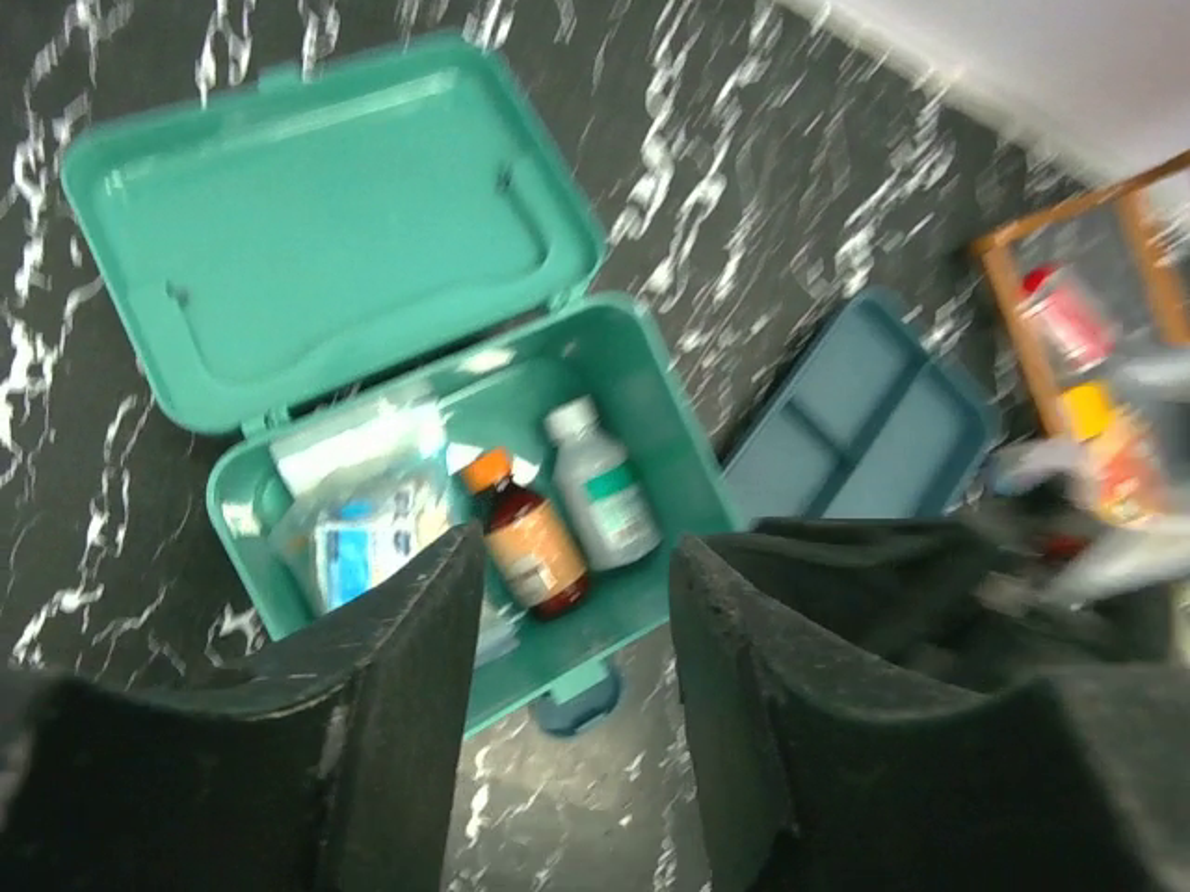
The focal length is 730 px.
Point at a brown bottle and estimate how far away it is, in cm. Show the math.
Pixel: (534, 552)
Endpoints: (481, 456), (567, 611)
Size in pixels = √((567 - 481)² + (611 - 456)²) = 177 px
True size ≈ 10.1 cm
Distance from the camera = focal length · true size / size in pixels = 730 · 10.1 / 177 = 41.7 cm
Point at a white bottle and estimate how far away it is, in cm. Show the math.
Pixel: (597, 484)
Endpoints: (563, 404), (630, 561)
Size in pixels = √((630 - 563)² + (561 - 404)²) = 171 px
True size ≈ 10.1 cm
Distance from the camera = focal length · true size / size in pixels = 730 · 10.1 / 171 = 43.1 cm
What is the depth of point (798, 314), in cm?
53.1
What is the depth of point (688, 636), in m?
0.123
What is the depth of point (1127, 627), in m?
0.199
